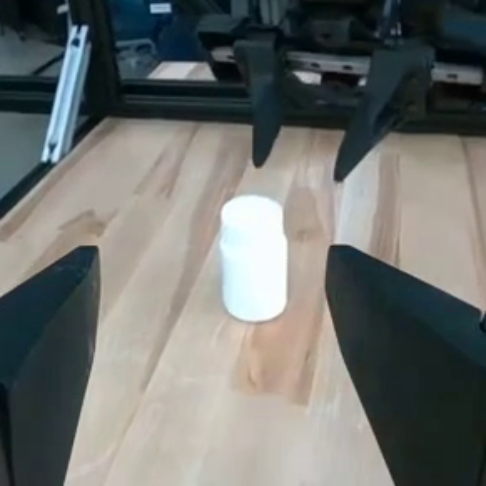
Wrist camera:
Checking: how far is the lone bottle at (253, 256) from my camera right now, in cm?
The lone bottle at (253, 256) is at a depth of 31.1 centimeters.
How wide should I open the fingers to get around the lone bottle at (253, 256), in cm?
For the lone bottle at (253, 256), the width is 4.0 centimeters.
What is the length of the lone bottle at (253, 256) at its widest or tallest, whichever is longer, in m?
The longest visible dimension of the lone bottle at (253, 256) is 0.079 meters.
